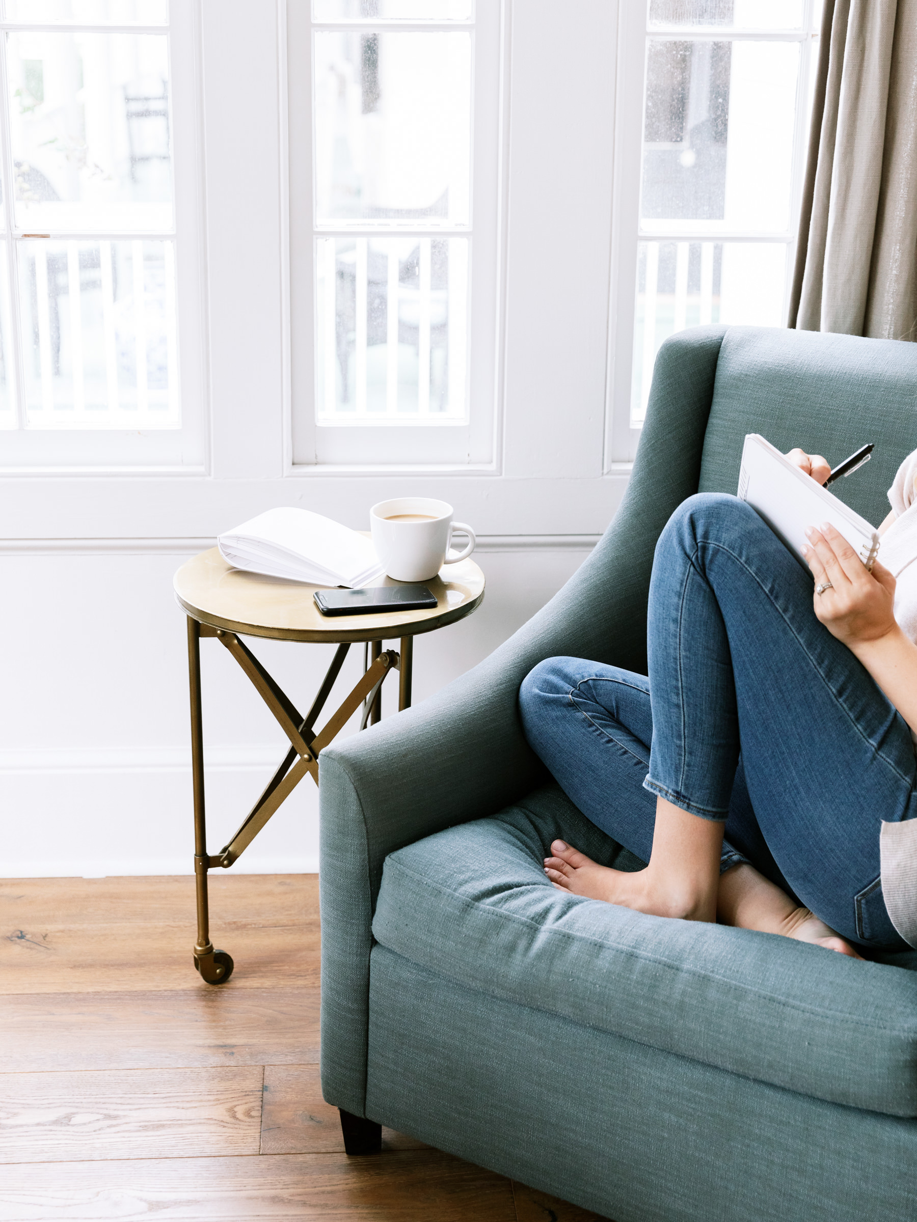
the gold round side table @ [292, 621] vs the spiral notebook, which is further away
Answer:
I think the gold round side table.
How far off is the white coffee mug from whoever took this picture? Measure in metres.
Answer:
It's 2.0 meters away.
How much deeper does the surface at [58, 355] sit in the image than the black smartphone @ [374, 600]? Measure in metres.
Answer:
Approximately 0.4 meters.
